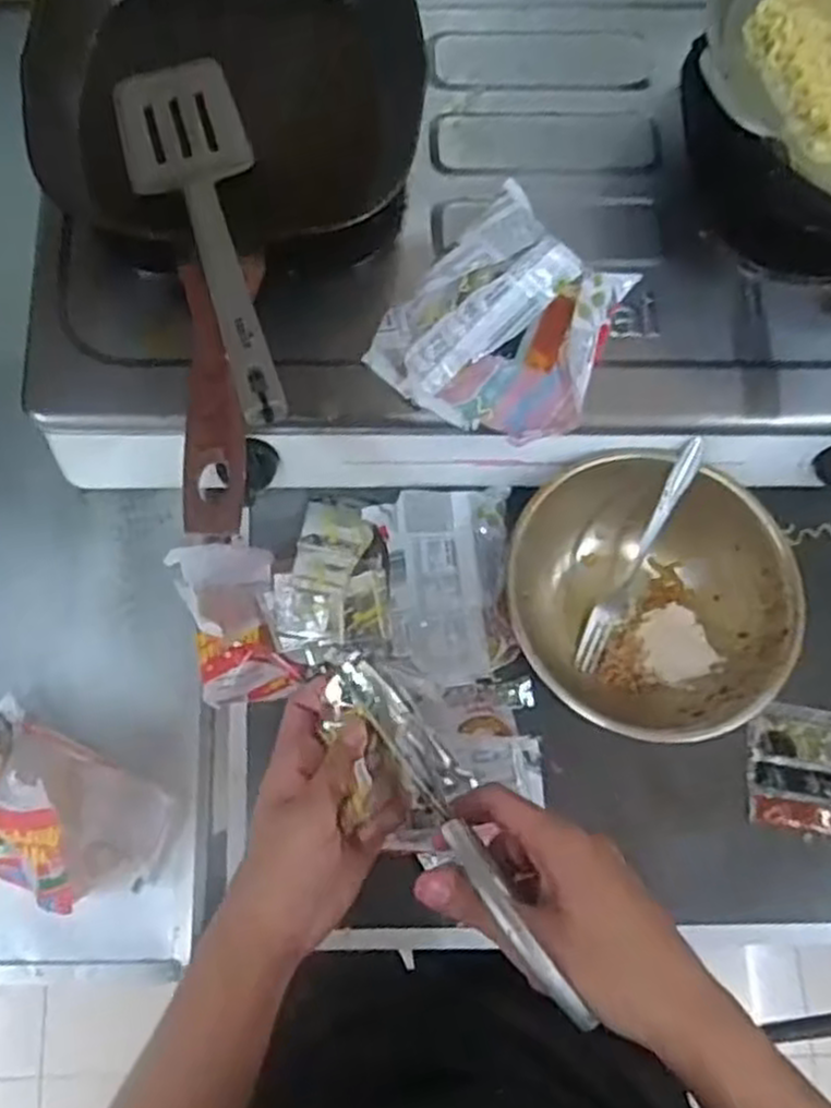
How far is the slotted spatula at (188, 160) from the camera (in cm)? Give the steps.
Edge pixels: (156, 69), (273, 422)
Physical span: about 21.4 cm
Apparent span = sqrt((273 - 156)^2 + (422 - 69)^2) = 372 px
Focal length: about 830 px
Distance from the camera = focal length * physical span / apparent span = 830 * 21.4 / 372 = 47.7 cm
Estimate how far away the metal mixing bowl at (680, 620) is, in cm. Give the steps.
Edge pixels: (508, 597), (805, 597)
Physical span: about 20.6 cm
Apparent span = 805 - 508 = 297 px
Distance from the camera = focal length * physical span / apparent span = 830 * 20.6 / 297 = 57.6 cm
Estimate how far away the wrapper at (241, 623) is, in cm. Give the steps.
Edge pixels: (213, 541), (253, 703)
Physical span: about 11.8 cm
Apparent span = sqrt((253 - 213)^2 + (703 - 541)^2) = 167 px
Distance from the camera = focal length * physical span / apparent span = 830 * 11.8 / 167 = 58.6 cm
